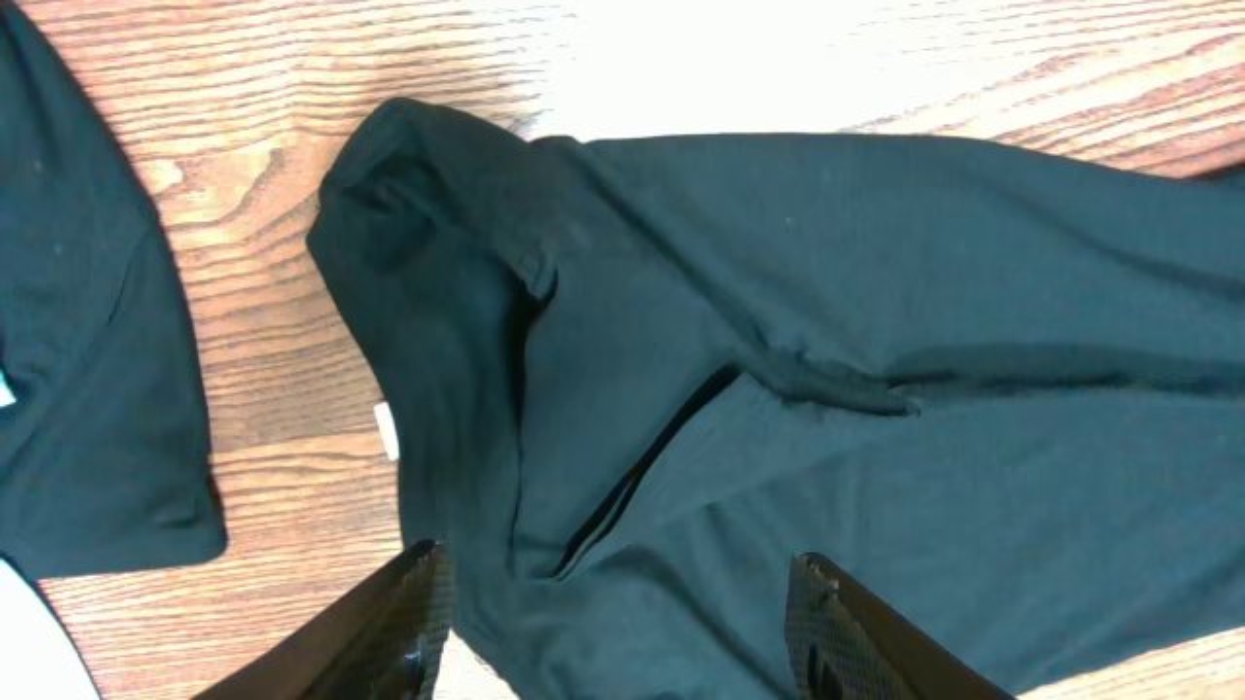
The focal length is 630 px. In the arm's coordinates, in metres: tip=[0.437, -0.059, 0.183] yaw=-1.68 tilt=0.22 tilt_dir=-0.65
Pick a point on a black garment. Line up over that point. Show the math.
Black garment: at (746, 350)
Going straight down, the gripper lands at: (574, 319)
Error right in the picture ≈ 0.077 m
Error up in the picture ≈ -0.017 m
Picture right, in the arm's axes = (cos(yaw), sin(yaw)) = (cos(-1.68), sin(-1.68)) = (-0.109, -0.994)
Picture up, in the arm's axes = (-sin(yaw), cos(yaw)) = (0.994, -0.109)
Move = error right × picture right + error up × picture up = 0.077 × (-0.109, -0.994) + (-0.017) × (0.994, -0.109) = (-0.025, -0.075) m
Goal = tip + move = (0.437, -0.059) + (-0.025, -0.075) = (0.412, -0.134) m
Length of the move = √((-0.025)² + (-0.075)²) = 0.079 m
Lined up to begin with (within 0.02 m)? 0.079 ≥ 0.02, so no
